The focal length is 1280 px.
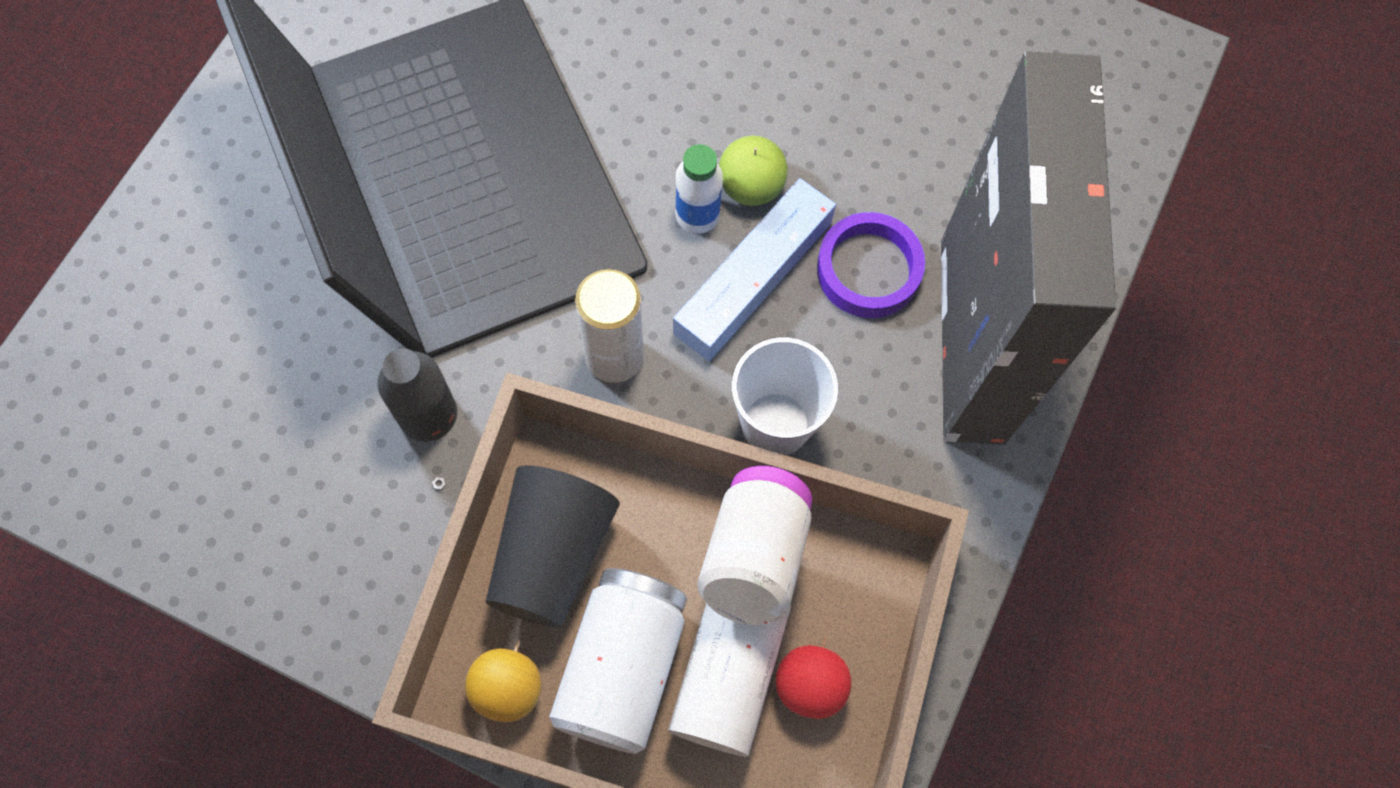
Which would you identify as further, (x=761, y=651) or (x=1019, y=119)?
(x=761, y=651)

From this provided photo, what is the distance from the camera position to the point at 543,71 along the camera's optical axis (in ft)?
4.109

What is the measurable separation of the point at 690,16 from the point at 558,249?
11.55 inches

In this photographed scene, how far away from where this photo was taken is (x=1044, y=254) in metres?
0.871

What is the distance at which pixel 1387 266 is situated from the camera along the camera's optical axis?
6.840 feet

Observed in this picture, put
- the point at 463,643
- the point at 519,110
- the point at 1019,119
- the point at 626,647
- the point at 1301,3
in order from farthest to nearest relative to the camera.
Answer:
the point at 1301,3, the point at 519,110, the point at 463,643, the point at 626,647, the point at 1019,119

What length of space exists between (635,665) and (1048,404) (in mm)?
448

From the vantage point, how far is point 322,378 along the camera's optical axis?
3.784 feet

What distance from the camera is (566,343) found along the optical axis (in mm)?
1170

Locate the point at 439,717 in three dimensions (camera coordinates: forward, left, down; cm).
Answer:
(105.3, 21.4, 26.6)

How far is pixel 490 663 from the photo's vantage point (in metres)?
1.014

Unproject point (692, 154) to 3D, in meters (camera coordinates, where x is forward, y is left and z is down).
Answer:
(1.123, 0.007, -0.210)

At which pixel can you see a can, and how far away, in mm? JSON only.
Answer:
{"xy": [611, 325], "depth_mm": 1034}

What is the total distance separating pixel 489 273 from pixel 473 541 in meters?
0.252

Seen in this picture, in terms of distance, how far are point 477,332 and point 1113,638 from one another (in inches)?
45.32

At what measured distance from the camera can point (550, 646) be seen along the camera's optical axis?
1075 millimetres

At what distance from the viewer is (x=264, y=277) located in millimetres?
1185

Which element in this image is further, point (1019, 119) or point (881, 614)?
point (881, 614)
